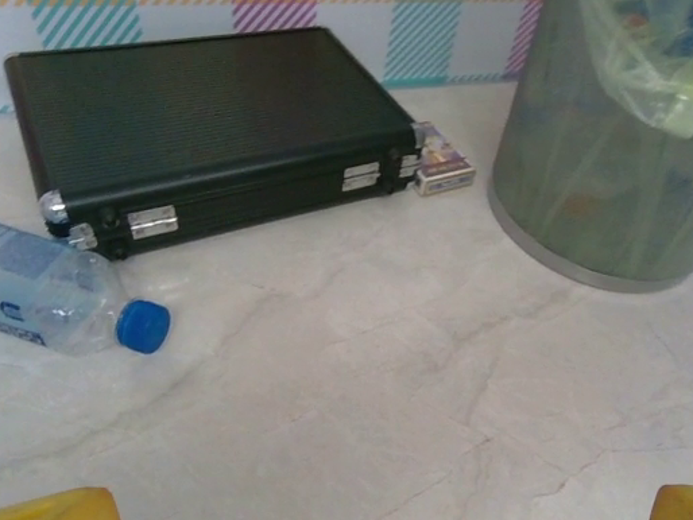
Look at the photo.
Query: Shooting from very close at one fixed distance, which of the cap at 146,321 or the case at 163,143 would need more photos stitched together to cover all of it?
Result: the case
Query: Between saying the case at 163,143 is on the photo's right and saying it is on the photo's left, which is accurate, the second or the first?
Result: the second
Query: Which side should I shove the cap at 146,321 from, left or right, so it slides out of the frame across the more distant side edge?
Result: left
Query: If a slot were cut just big enough for the case at 163,143 to pass through lying flat, could the cap at 146,321 also pass through it?
Result: yes
